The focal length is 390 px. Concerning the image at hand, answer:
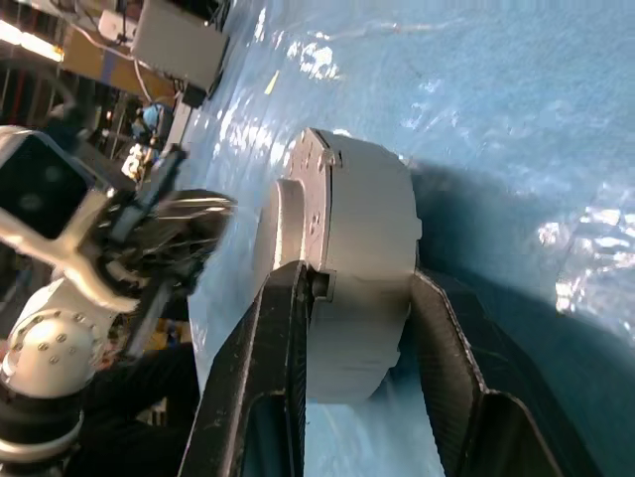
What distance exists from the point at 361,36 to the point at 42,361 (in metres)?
0.287

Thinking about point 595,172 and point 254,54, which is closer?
point 595,172

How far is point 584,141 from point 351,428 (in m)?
0.108

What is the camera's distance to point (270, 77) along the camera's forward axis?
1.191 feet

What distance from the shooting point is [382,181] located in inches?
3.89

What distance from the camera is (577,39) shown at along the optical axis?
0.316ft

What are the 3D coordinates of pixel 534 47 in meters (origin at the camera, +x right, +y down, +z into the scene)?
(0.062, -0.055, 0.108)

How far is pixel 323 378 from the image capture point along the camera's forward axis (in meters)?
0.103

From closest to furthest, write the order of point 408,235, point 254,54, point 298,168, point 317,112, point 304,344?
point 304,344
point 408,235
point 298,168
point 317,112
point 254,54

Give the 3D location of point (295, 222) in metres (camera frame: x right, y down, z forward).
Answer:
(-0.005, -0.006, 0.109)

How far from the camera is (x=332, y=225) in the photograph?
3.53 inches

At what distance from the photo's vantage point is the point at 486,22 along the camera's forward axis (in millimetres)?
127

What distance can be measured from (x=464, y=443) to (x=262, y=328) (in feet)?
0.125

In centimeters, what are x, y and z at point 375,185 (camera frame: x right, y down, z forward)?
(1.6, -1.5, 9.8)

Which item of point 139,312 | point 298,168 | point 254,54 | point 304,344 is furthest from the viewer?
point 254,54

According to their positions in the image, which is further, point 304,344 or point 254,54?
point 254,54

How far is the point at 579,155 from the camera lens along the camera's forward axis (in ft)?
0.291

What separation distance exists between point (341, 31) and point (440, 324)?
0.220m

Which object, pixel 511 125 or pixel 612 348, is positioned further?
pixel 511 125

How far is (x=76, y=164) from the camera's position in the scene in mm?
198

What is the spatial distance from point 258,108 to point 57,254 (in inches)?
9.12

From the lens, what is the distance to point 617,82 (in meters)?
0.086

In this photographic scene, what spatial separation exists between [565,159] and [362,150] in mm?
48
